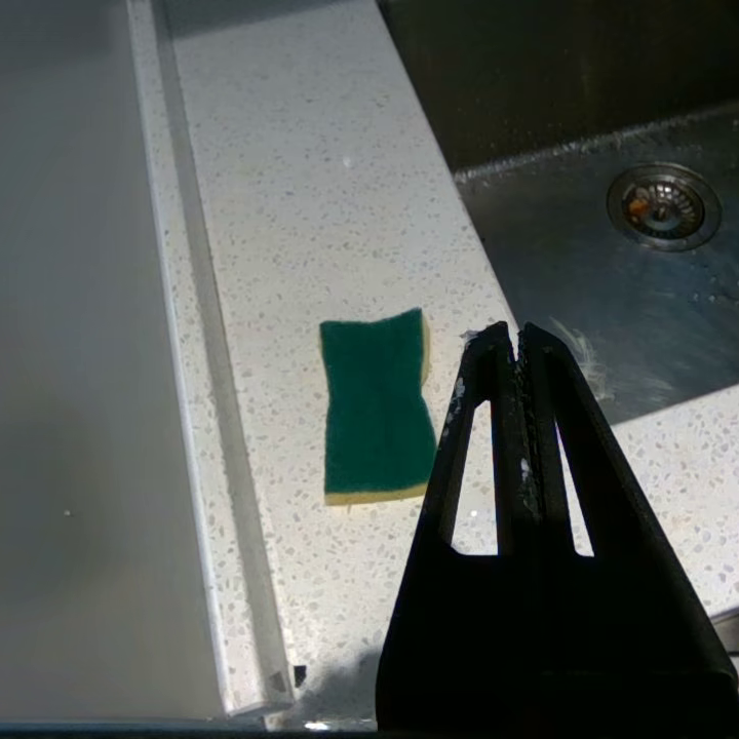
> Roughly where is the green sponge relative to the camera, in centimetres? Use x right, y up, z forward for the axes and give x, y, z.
(-4.6, 1.4, 35.6)
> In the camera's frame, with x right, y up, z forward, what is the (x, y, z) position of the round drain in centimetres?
(21.9, 18.1, 70.4)
